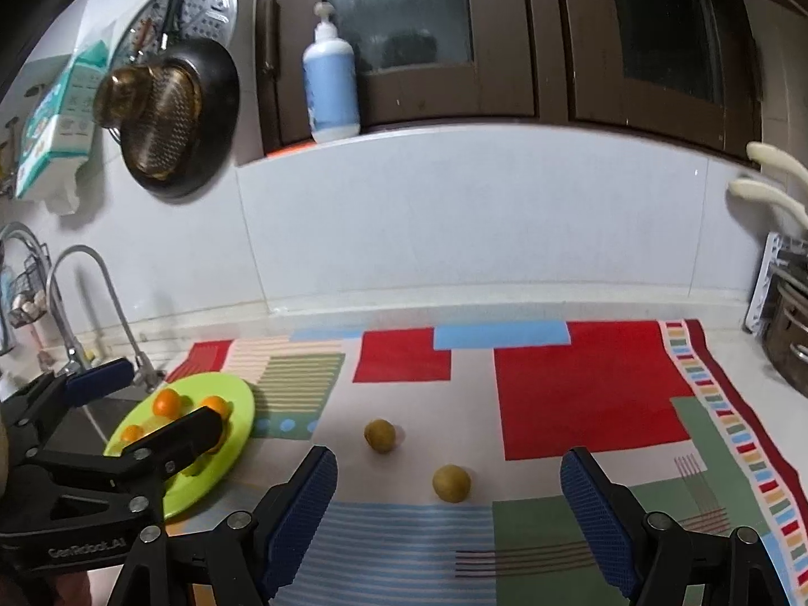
Query: Quick one: depth of the small yellow-brown fruit seen at [451, 482]? (in centimetres) A rough figure will do. Use a full sentence.
Result: From where the picture was taken, the small yellow-brown fruit seen at [451, 482] is about 23 centimeters away.
Query: Does the small yellow-brown fruit seen at [451, 482] fit in 5.7 centimeters of space side to side?
Result: yep
Query: Depth reading at the lime-green plate? (in centimetres) A rough figure will do. Use a full sentence.
Result: Looking through the camera, the lime-green plate is about 22 centimeters away.
